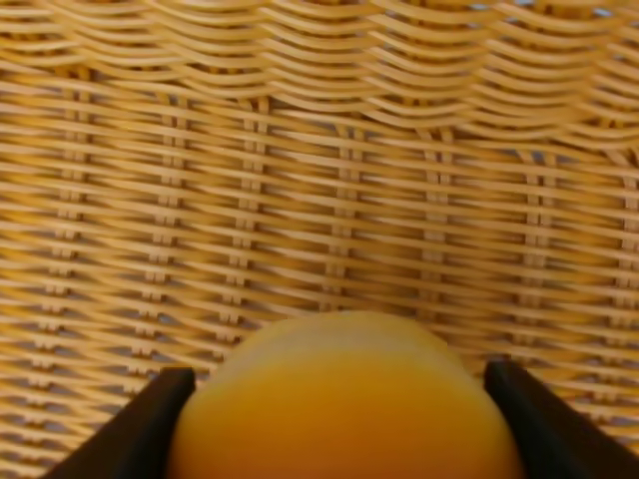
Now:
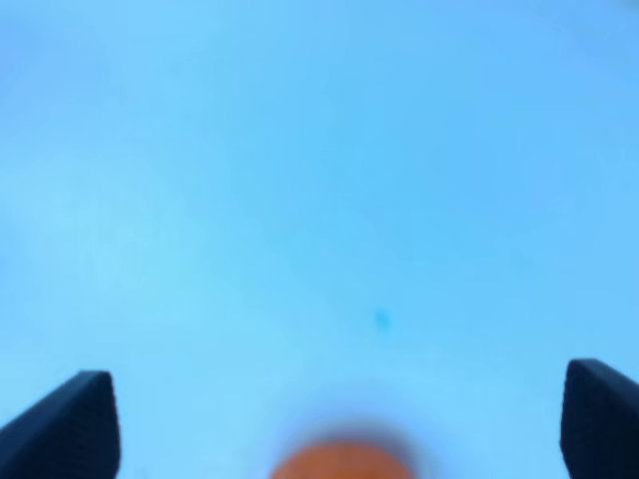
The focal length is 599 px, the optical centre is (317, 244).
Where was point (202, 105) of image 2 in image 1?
out of view
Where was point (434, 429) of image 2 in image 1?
out of view
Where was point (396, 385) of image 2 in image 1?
out of view
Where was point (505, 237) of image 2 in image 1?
out of view
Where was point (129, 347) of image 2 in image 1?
out of view
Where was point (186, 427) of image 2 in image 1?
out of view
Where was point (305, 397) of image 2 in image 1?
out of view
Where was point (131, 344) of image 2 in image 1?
out of view
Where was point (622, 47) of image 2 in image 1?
out of view
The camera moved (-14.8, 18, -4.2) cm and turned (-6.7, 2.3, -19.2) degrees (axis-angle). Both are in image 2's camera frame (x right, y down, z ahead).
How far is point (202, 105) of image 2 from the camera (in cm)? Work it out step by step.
Match in image 1: out of view, so can't triangulate
Depth: about 24.8 cm
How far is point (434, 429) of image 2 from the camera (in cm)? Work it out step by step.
Match in image 1: out of view, so can't triangulate
Depth: about 27.2 cm
